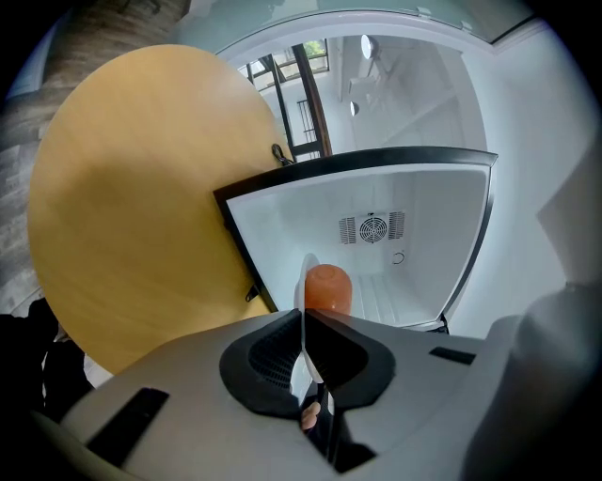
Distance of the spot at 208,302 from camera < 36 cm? Yes.
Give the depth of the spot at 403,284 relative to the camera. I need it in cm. Approx. 38.9 cm.
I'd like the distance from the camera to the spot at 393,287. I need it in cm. Approx. 39.0 cm.
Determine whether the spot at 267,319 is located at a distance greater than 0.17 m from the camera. No.
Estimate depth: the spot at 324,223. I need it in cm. Approx. 41.7 cm.
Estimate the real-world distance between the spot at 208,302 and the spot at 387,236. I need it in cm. Approx. 47.3 cm.
